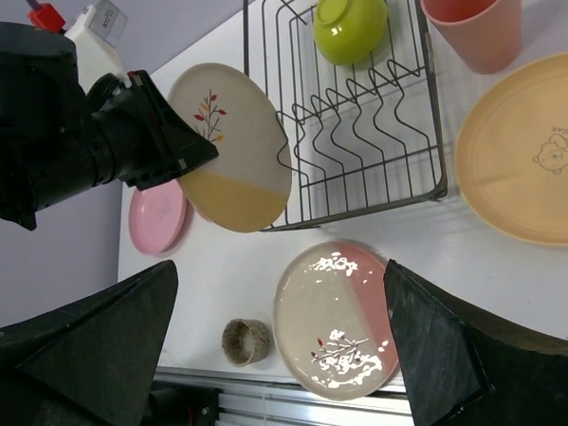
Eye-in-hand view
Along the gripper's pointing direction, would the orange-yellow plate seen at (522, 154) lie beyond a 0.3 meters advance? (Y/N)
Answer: N
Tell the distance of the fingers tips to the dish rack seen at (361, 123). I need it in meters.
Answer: 0.431 meters
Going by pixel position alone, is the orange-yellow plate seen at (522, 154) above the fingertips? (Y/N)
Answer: Y
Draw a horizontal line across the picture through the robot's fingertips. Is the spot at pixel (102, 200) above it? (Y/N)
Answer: Y
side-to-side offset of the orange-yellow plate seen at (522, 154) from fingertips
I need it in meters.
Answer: Right: 0.255 meters
